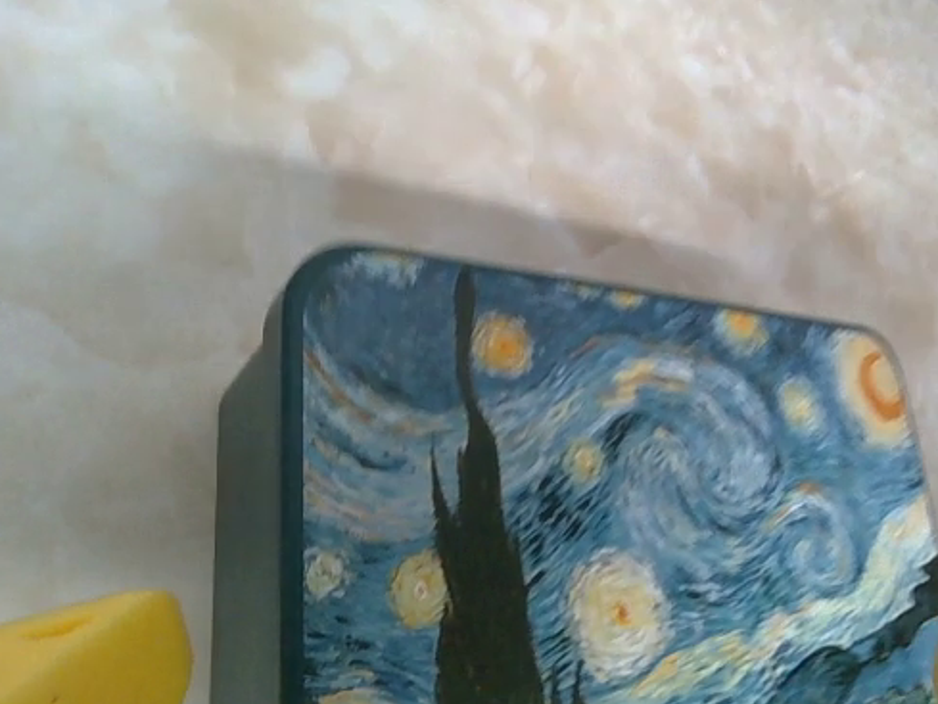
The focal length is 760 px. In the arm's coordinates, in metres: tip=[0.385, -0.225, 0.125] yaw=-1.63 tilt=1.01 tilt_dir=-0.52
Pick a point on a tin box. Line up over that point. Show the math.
Tin box: pixel (589, 547)
Where the gripper would land: (434, 643)
Gap right in the image ≈ 0.030 m
Gap up in the image ≈ 0.018 m
Image right, in the arm's axes = (cos(yaw), sin(yaw)) = (cos(-1.63), sin(-1.63)) = (-0.059, -0.998)
Image up, in the arm's axes = (-sin(yaw), cos(yaw)) = (0.998, -0.059)
Move = gap right × image right + gap up × image up = 0.030 × (-0.059, -0.998) + 0.018 × (0.998, -0.059) = (0.016, -0.031) m
Target = tip + move = (0.385, -0.225) + (0.016, -0.031) = (0.401, -0.256) m
Distance to move = √(0.016² + (-0.031)²) = 0.035 m
Already lined up (within 0.02 m)? 0.035 ≥ 0.02, so no
